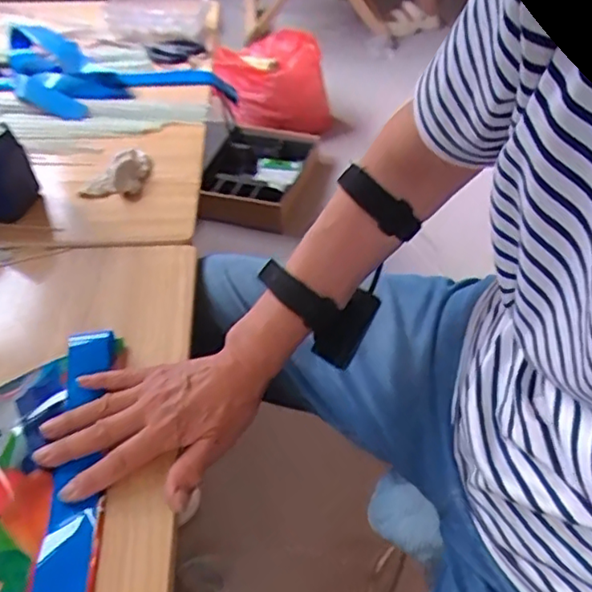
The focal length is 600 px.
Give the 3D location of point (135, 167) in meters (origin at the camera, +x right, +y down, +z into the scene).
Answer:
(-0.197, -0.158, 0.736)

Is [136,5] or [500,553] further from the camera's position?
[136,5]

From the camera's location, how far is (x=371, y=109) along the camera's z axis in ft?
6.430

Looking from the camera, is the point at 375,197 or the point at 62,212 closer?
the point at 375,197

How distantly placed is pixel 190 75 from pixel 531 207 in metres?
0.769

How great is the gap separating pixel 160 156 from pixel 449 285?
427mm

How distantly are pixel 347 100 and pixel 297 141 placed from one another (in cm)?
38.2

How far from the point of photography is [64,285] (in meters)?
0.637

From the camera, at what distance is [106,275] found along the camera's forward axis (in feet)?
2.073

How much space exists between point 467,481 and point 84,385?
0.316 metres

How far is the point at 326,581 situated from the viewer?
2.987 feet

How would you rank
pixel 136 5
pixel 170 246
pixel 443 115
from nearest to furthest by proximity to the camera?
pixel 443 115 < pixel 170 246 < pixel 136 5

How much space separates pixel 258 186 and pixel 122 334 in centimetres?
95.1

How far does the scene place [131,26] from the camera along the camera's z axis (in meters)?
1.005

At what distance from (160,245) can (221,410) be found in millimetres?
259

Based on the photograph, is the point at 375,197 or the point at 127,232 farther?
the point at 127,232

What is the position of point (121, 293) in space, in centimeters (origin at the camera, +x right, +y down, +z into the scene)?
(-17.8, -0.3, 61.1)

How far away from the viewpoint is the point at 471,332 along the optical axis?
0.460 metres

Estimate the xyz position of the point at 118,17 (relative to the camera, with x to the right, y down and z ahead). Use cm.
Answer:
(-29.6, -46.5, 100.0)

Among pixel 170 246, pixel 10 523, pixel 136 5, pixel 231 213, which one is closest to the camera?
pixel 10 523

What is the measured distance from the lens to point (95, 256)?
2.119 feet

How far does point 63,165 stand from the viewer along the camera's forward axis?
760 millimetres

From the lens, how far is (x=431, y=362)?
0.507m
